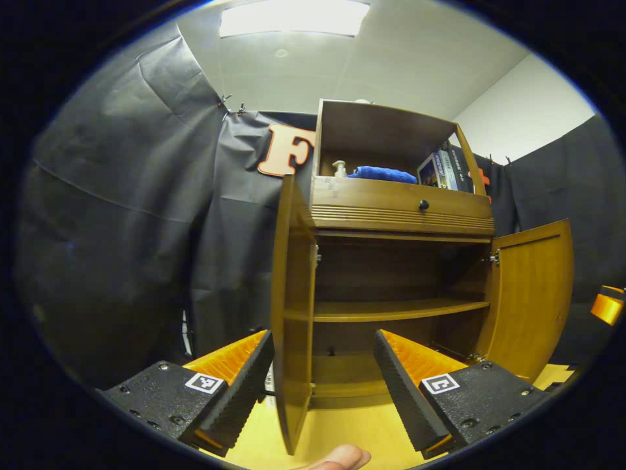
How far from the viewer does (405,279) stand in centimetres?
74.5

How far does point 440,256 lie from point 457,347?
0.43 m

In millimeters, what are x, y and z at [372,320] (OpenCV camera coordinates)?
(127, 208, 401)

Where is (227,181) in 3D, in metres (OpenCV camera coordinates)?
(-0.323, -0.230, 0.718)

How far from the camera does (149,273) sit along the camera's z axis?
1.290ft

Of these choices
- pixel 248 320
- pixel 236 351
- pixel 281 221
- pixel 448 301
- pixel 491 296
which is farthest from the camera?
pixel 248 320

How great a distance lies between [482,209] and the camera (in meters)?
0.45

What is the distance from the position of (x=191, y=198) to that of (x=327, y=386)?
0.73 metres

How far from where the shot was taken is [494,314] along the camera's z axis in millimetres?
371

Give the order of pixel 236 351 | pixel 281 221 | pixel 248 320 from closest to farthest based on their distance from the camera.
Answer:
pixel 236 351 < pixel 281 221 < pixel 248 320

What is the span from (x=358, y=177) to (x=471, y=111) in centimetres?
215.3

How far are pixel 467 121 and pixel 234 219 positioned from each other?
7.571 feet

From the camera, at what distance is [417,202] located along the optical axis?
460 mm

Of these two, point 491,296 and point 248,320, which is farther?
point 248,320

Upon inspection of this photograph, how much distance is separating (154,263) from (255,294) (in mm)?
403

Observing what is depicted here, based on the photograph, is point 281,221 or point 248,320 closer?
point 281,221

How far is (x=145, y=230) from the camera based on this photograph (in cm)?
38.7

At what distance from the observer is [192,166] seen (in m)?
0.56

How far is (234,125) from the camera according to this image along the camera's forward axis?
32.70 inches

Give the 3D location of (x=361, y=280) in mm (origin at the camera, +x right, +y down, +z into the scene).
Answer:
(181, 193, 749)

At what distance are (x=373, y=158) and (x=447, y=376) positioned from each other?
0.95 meters

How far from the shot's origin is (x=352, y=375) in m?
0.49
